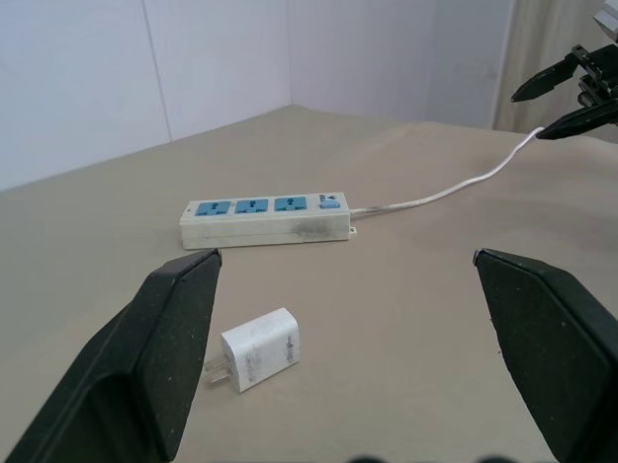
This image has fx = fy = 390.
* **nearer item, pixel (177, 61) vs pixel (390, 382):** pixel (390, 382)
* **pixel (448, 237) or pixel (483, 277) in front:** pixel (483, 277)
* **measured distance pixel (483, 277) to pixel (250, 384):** 174 millimeters
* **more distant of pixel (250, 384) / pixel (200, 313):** pixel (250, 384)
